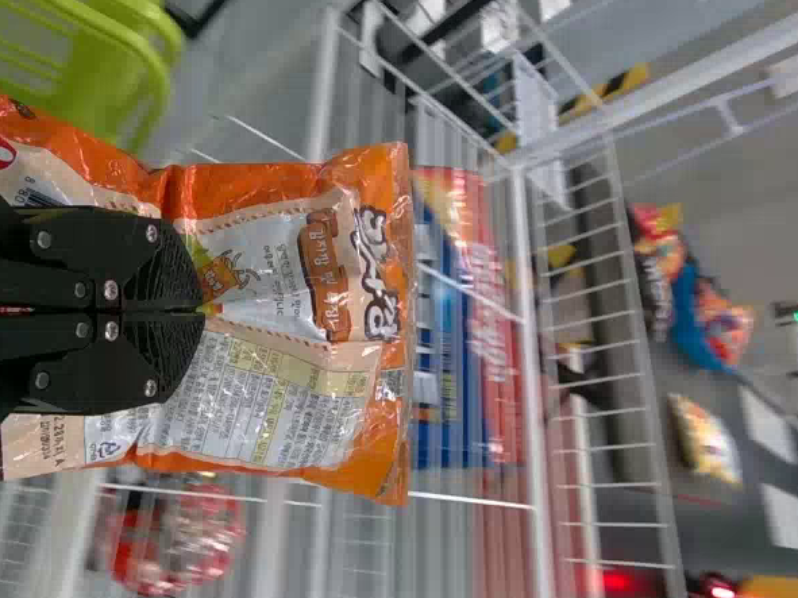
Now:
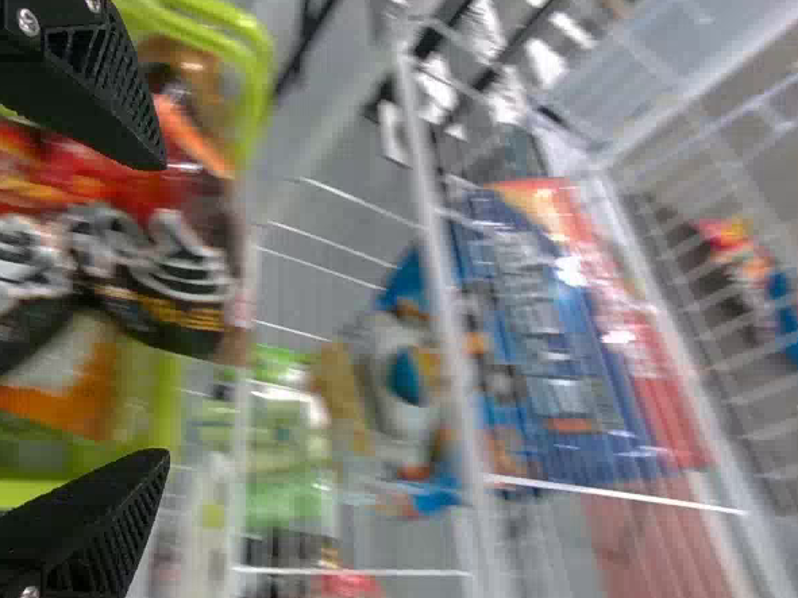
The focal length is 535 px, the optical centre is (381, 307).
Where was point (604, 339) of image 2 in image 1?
[469, 340]
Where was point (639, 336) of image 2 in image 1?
[500, 343]
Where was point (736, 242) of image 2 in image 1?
[662, 233]
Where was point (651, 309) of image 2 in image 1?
[520, 319]
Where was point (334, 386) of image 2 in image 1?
hidden
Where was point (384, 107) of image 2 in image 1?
[370, 6]
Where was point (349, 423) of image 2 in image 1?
hidden
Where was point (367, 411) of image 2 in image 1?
hidden
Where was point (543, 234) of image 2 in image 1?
[440, 230]
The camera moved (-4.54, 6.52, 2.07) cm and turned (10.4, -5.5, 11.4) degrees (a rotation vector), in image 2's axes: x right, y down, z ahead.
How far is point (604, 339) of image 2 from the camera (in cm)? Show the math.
Match in image 1: (469, 340)
Lens distortion: small
With the camera's turn undone = (469, 340) rotated by (-10.4, 5.5, -11.4) degrees = (541, 416)
Shift in y = 416 − 339 = 77 px
Pixels from centre = 416 − 307 = 109 px
Depth = (focal length × move down − pixels from centre × move ahead) / shift = (535 × 6.52 − 109 × 2.07) / 77 = (3488.2 − 225.63) / 77 = 3262.57 / 77 = 42.4 cm
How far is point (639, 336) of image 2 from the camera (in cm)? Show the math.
Match in image 1: (500, 343)
Lens distortion: small
With the camera's turn undone = (500, 343) rotated by (-10.4, 5.5, -11.4) degrees = (574, 413)
Shift in y = 413 − 336 = 77 px
Pixels from centre = 413 − 307 = 106 px
Depth = (focal length × move down − pixels from centre × move ahead) / shift = (535 × 6.52 − 106 × 2.07) / 77 = (3488.2 − 219.42) / 77 = 3268.78 / 77 = 42.5 cm
